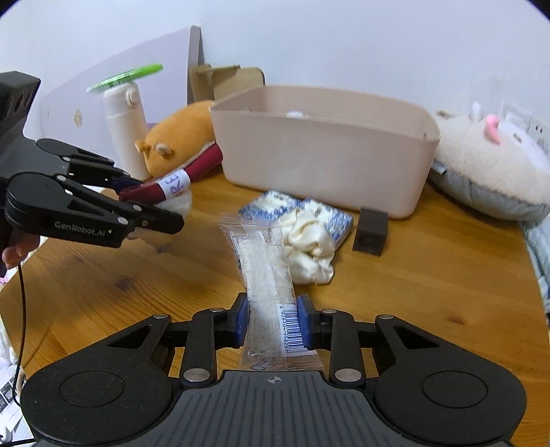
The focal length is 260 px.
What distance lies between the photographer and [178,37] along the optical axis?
50.7 centimetres

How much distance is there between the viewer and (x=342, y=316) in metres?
0.092

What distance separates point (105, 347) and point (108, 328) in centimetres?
19.0

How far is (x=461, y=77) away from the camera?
35.6 cm

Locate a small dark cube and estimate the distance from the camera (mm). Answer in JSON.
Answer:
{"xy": [370, 234], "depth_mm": 244}

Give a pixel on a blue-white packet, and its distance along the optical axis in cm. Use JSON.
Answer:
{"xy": [265, 206], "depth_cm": 29.8}

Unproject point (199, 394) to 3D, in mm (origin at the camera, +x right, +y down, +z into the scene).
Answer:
(-17, 35, 49)

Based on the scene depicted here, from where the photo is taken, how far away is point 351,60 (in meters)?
0.453

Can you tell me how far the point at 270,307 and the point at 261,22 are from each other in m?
0.656

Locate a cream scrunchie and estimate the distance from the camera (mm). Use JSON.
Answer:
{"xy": [309, 244], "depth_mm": 225}

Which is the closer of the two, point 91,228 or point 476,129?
point 91,228

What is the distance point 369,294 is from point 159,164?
321mm

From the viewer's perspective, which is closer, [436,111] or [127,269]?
[127,269]

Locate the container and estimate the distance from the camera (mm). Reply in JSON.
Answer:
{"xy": [323, 165], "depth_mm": 274}

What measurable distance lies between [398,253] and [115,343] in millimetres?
271

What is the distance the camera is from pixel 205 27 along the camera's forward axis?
50.6cm

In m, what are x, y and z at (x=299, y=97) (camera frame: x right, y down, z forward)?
(0.043, -0.257, 0.407)

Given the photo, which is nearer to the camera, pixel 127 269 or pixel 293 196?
pixel 127 269

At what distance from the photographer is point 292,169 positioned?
0.295m

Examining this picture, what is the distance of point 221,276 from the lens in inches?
9.83

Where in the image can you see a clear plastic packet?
(266, 275)

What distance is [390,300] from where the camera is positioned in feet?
0.720
